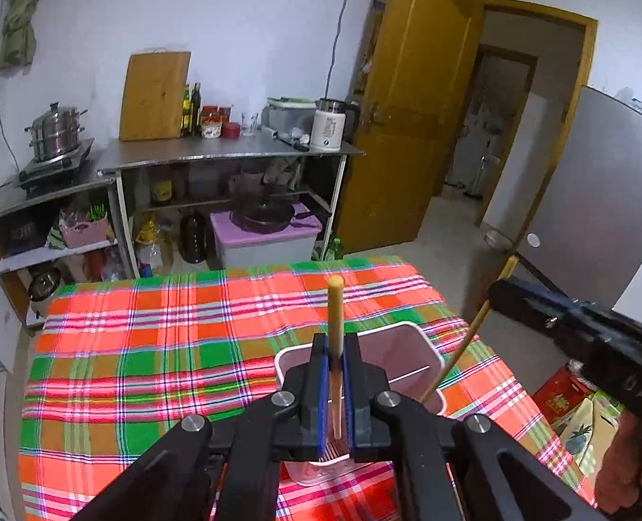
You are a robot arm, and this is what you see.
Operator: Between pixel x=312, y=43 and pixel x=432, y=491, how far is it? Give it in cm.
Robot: 177.3
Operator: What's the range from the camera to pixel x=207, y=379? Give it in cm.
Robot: 32.1
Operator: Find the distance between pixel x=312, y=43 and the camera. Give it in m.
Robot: 1.285
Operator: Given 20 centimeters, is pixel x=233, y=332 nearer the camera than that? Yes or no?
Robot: No
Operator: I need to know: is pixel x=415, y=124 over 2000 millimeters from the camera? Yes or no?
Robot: No
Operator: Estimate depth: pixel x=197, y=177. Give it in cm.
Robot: 133.7
